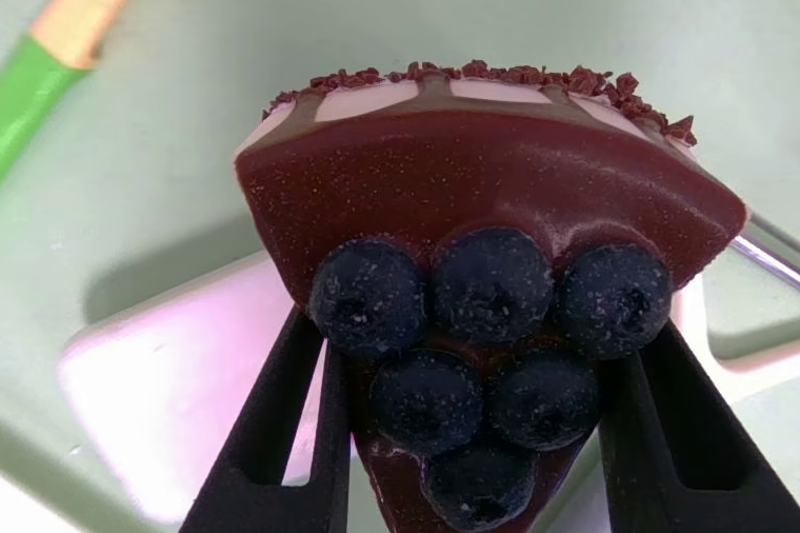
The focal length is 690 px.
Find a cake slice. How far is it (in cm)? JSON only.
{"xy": [492, 213], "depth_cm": 8.3}
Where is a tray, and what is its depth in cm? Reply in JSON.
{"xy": [744, 11], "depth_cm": 18.0}
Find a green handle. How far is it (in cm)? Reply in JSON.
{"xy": [34, 79], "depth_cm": 16.8}
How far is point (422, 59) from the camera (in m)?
0.182
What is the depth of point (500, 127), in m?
0.079
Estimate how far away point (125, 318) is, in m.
0.179
